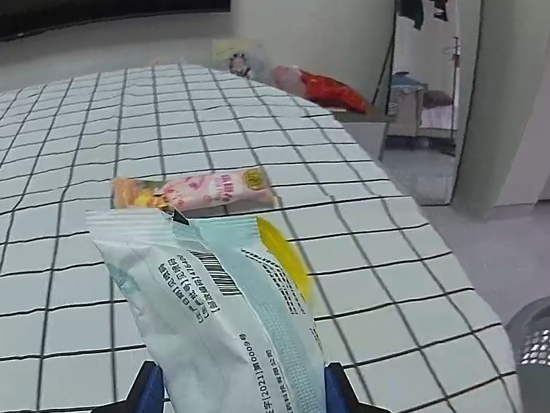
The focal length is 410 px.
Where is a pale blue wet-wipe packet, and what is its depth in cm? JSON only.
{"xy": [236, 356], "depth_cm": 10.7}
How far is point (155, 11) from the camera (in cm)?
112.4
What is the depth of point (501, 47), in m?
1.217
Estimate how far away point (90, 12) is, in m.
1.067
